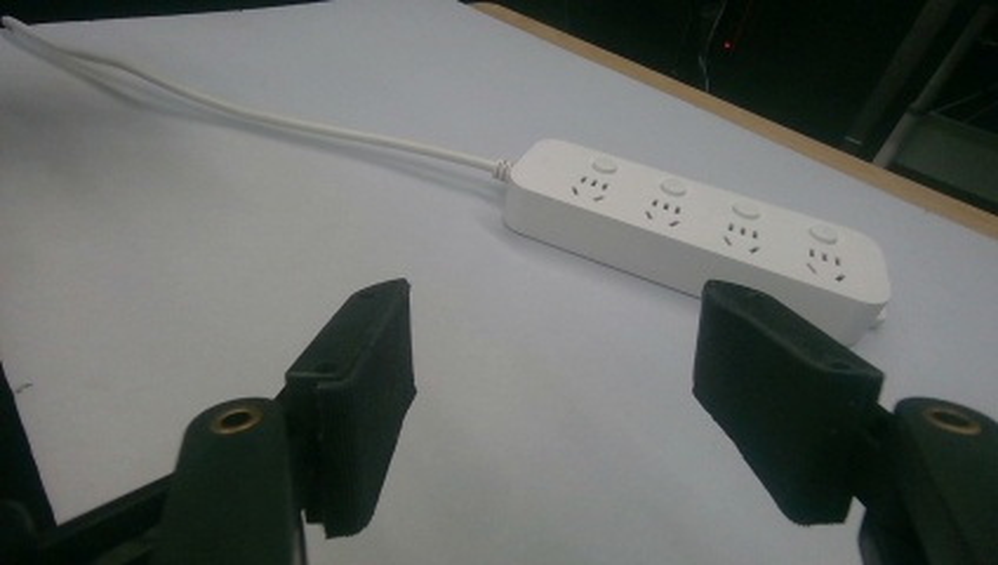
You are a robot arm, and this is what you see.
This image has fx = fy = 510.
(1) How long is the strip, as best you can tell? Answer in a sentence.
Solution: The length of the strip is about 7.5 inches.
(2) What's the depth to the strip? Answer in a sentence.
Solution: The estimated depth of the strip from the camera is 10.3 inches.
